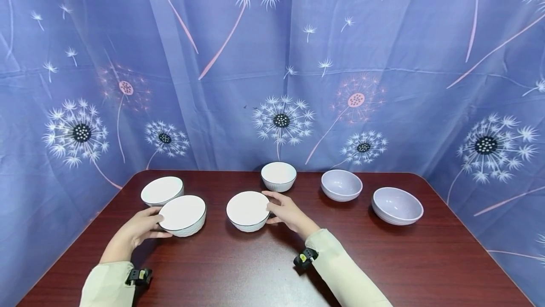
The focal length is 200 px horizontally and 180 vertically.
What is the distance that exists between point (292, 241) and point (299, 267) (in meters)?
0.075

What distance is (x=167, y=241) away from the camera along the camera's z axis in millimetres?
506

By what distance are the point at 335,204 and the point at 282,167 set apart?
196mm

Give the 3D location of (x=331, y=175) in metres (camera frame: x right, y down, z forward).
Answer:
(0.186, 0.073, 0.607)

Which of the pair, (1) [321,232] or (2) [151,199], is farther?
(2) [151,199]

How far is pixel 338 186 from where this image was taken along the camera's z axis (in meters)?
0.607

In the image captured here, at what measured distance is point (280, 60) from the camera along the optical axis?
1.574ft

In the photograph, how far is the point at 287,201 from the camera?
0.495 meters

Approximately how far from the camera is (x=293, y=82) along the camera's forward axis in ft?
1.652

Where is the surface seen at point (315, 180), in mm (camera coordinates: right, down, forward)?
(153, 102, 676)

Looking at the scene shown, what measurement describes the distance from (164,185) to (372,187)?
0.636m

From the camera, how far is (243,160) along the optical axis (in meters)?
0.690

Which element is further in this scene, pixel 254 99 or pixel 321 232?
pixel 254 99

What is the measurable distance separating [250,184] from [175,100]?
363mm

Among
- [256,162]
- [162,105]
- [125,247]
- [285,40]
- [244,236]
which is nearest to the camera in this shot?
[125,247]

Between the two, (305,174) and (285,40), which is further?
(305,174)

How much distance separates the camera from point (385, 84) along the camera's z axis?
502 millimetres

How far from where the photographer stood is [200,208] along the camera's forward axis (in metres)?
0.511

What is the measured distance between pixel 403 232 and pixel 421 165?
0.285 m

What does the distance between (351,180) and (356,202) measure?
0.243ft

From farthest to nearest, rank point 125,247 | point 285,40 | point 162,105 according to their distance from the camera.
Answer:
point 162,105, point 285,40, point 125,247

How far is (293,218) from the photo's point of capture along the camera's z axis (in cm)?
44.3

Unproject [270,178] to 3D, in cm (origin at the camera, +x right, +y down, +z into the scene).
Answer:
(0.2, 8.4, 61.9)
